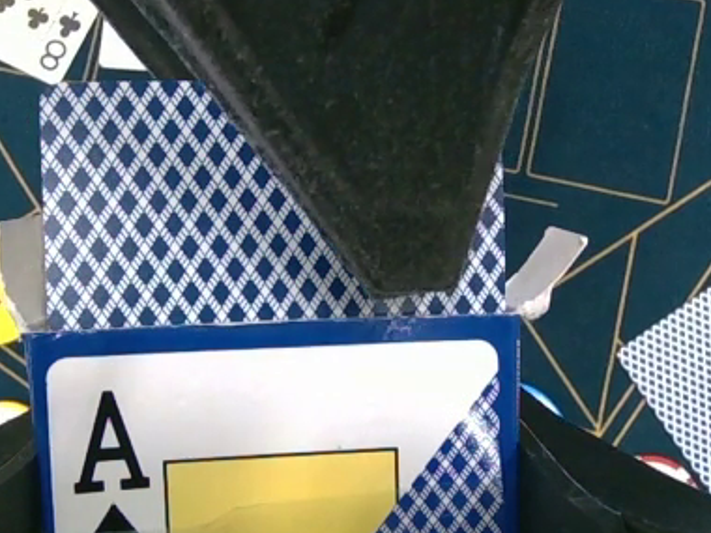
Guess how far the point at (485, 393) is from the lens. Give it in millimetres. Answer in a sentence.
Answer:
The point at (485, 393) is at a depth of 99 millimetres.
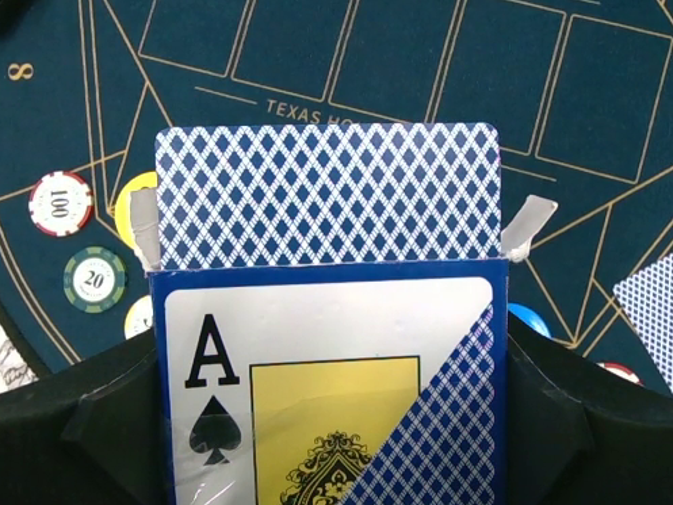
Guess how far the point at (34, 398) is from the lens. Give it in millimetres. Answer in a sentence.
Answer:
The point at (34, 398) is at a depth of 77 millimetres.
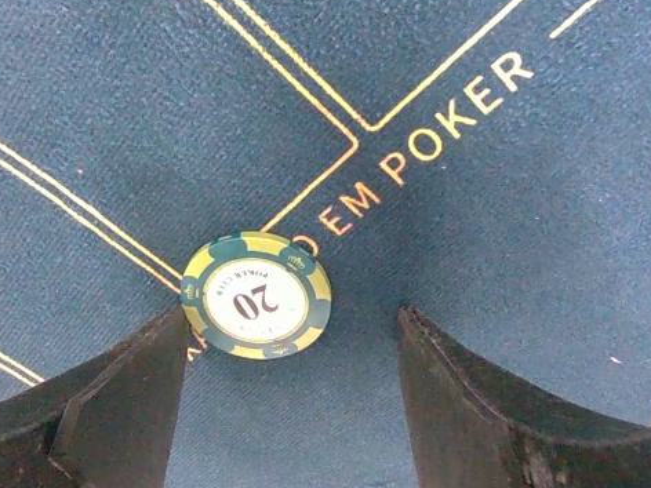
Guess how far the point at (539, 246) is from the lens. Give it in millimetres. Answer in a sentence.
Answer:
The point at (539, 246) is at a depth of 135 millimetres.
